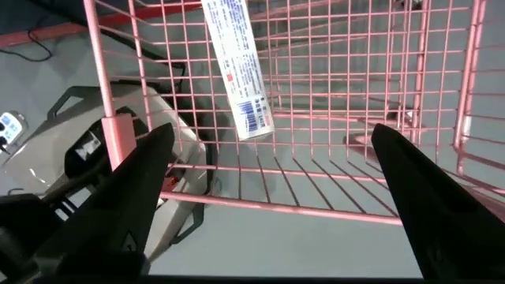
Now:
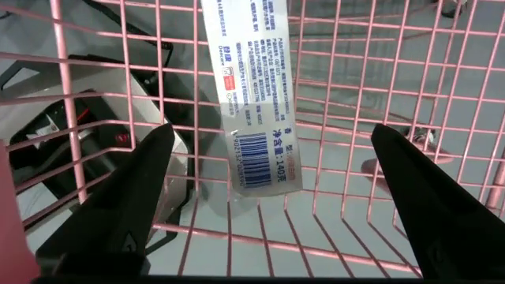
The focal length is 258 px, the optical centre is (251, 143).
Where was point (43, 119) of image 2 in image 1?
[88, 135]
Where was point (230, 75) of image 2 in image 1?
[229, 73]
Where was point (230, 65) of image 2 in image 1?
[229, 69]
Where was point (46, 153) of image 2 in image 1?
[92, 163]
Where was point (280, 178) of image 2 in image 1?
[262, 125]
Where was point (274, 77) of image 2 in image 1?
[251, 72]
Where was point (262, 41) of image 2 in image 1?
[242, 56]
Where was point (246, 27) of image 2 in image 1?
[234, 47]
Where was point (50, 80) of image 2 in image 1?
[91, 103]
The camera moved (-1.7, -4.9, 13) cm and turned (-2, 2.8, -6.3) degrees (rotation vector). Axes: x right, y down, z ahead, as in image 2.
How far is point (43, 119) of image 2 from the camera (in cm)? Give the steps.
Same point in image 1: (88, 135)
Lens distortion: small
Corrected for the turn = (88, 135) rotated by (2, -2.8, 6.3) degrees = (72, 106)
Shift in x = 72 − 43 = 29 px
Pixels from centre = 72 − 251 = -179 px
Depth = (focal length × move right − pixels from centre × move ahead) ÷ shift = (258 × (-1.7) − (-179) × 13) ÷ 29 = (-438.6 − (-2327)) ÷ 29 = 1888.4 ÷ 29 = 65.1 cm
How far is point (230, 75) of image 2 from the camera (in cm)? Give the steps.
Same point in image 1: (229, 73)
Lens distortion: small
Corrected for the turn = (229, 73) rotated by (2, -2.8, 6.3) degrees = (224, 60)
Shift in y = 60 − 75 = -15 px
Pixels from centre = 60 − 143 = -83 px
Depth = (focal length × move down − pixels from centre × move ahead) ÷ shift = (258 × (-4.9) − (-83) × 13) ÷ (-15) = (-1264.2 − (-1079)) ÷ (-15) = -185.2 ÷ (-15) = 12.3 cm
